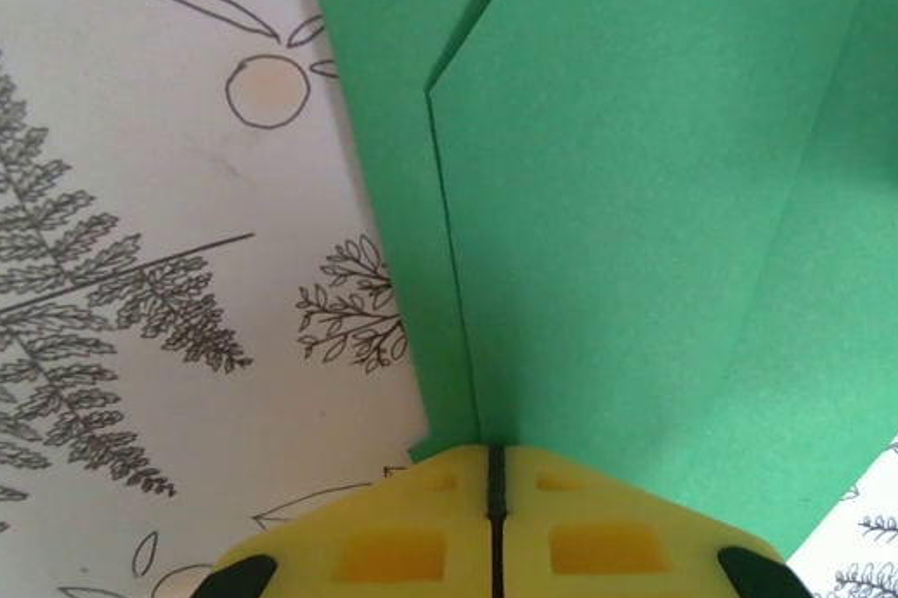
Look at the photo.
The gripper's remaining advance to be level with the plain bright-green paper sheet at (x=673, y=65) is 1 cm.
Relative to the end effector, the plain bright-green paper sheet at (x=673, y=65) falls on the right.
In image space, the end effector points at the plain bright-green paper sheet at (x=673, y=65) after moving up.
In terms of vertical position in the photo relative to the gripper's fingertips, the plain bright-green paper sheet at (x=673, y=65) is further up.
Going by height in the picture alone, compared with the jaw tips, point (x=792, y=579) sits lower.
